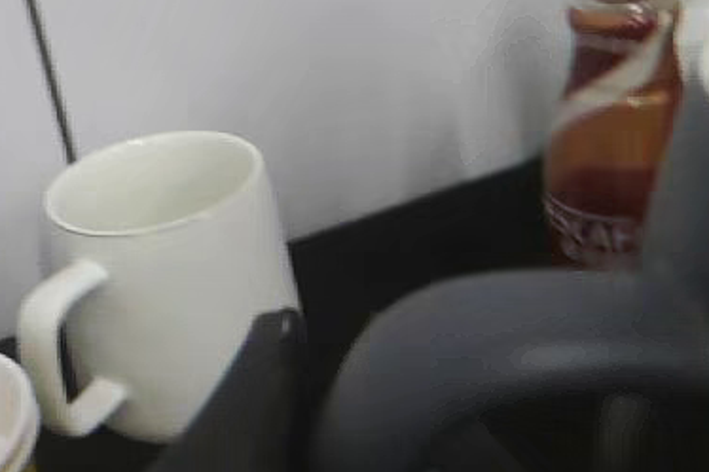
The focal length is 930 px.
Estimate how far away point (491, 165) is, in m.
0.503
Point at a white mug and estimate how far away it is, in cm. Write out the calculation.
Pixel: (167, 340)
Edge pixels: (19, 319), (287, 258)
Size in the image = sqrt((287 - 19)^2 + (319 - 258)^2) = 275 px
Real size ≈ 10.1 cm
Depth = focal length * real size / size in the image = 930 * 10.1 / 275 = 34.2 cm
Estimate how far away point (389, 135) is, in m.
0.474
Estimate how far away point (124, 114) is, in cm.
41.8
